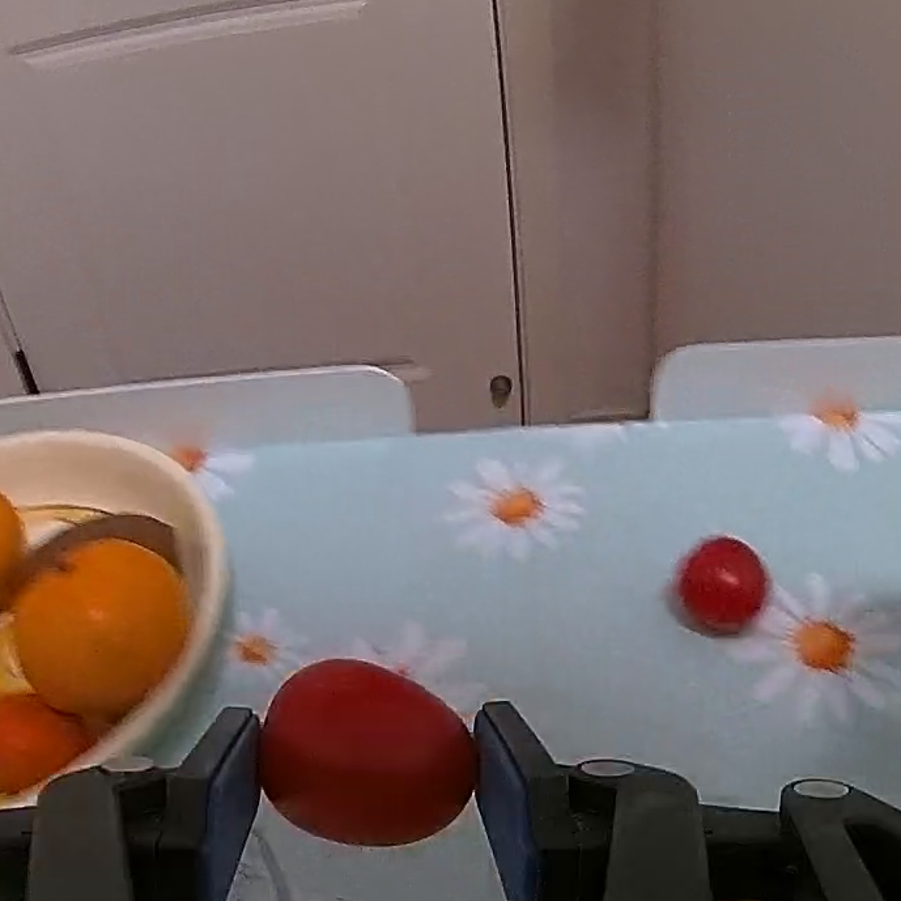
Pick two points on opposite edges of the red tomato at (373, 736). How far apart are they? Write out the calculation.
Actual size ≈ 2.8 cm
Opposite edges: (338, 844), (395, 673)
Size in pixels = √((395 - 338)² + (844 - 673)²) = 180 px
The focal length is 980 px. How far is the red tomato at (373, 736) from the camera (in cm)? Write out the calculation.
Distance from the camera = focal length × actual size / size in pixels = 980 × 2.8 / 180 = 15.2 cm
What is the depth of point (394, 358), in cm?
145.3
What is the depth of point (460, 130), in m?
1.202
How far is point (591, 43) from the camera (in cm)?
111.1
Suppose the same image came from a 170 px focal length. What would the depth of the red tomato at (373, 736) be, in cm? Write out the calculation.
Distance from the camera = focal length × actual size / size in pixels = 170 × 2.8 / 180 = 2.6 cm
